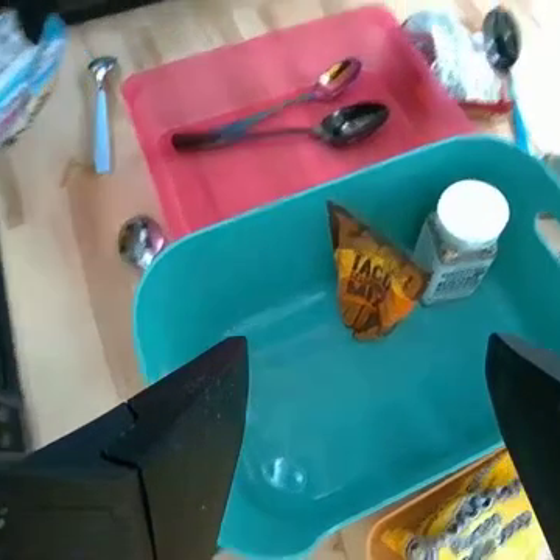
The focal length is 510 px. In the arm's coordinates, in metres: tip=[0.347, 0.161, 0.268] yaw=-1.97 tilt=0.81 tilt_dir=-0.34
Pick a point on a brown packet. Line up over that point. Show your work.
Brown packet: pixel (380, 279)
Where the gripper would land: (369, 473)
Offset right in the picture: about 0.010 m
Offset up in the picture: about 0.114 m
Picture right, in the arm's axes = (cos(yaw), sin(yaw)) = (cos(-1.97), sin(-1.97)) = (-0.389, -0.921)
Picture up, in the arm's axes = (-sin(yaw), cos(yaw)) = (0.921, -0.389)
Move = offset right * picture right + offset up * picture up = 0.010 * (-0.389, -0.921) + 0.114 * (0.921, -0.389) = (0.101, -0.054) m
Goal = tip + move = (0.347, 0.161) + (0.101, -0.054) = (0.448, 0.107) m
Length of the move = sqrt(0.101^2 + (-0.054)^2) = 0.115 m
Lined up before moving (within 0.02 m)? 0.115 >= 0.02, so no
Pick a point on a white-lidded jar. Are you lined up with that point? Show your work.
White-lidded jar: pixel (465, 224)
Where the gripper would land: (369, 473)
Offset right in the picture: about 0.065 m
Offset up in the picture: about 0.140 m
Picture right, in the arm's axes = (cos(yaw), sin(yaw)) = (cos(-1.97), sin(-1.97)) = (-0.389, -0.921)
Picture up, in the arm's axes = (-sin(yaw), cos(yaw)) = (0.921, -0.389)
Move = offset right * picture right + offset up * picture up = 0.065 * (-0.389, -0.921) + 0.140 * (0.921, -0.389) = (0.104, -0.114) m
Goal = tip + move = (0.347, 0.161) + (0.104, -0.114) = (0.451, 0.047) m
Length of the move = sqrt(0.104^2 + (-0.114)^2) = 0.154 m
Lined up (within 0.02 m)? 0.154 >= 0.02, so no
